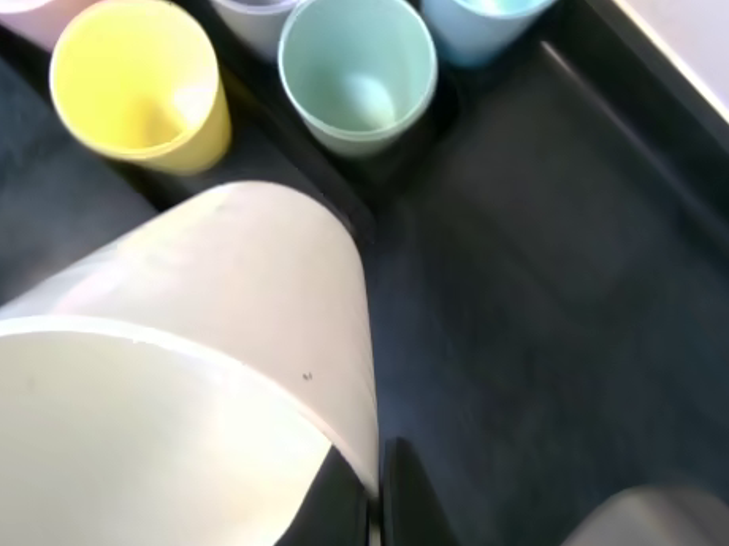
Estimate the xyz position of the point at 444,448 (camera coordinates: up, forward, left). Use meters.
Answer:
(-0.117, 0.341, -0.053)

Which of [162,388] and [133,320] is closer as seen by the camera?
[133,320]

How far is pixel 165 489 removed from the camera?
131mm

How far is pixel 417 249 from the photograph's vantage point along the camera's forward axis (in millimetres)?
339

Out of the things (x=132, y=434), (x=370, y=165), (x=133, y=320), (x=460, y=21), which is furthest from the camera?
(x=370, y=165)

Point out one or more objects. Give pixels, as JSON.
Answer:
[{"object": "cream cup", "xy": [184, 371]}]

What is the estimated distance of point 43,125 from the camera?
32.6 cm

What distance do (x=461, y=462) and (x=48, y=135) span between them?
33.8 centimetres

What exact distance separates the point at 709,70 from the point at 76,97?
34.5 cm

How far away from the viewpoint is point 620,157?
345 millimetres

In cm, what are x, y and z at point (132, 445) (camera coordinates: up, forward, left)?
(-4.4, 13.2, 5.9)

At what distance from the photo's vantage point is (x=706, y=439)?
1.144 ft

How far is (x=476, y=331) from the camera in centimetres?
34.2

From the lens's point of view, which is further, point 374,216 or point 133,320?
point 374,216

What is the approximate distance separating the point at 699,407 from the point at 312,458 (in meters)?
0.331

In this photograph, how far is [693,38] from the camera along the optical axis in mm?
300

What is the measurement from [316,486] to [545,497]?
31.9cm

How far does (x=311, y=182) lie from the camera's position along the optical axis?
33.4 cm
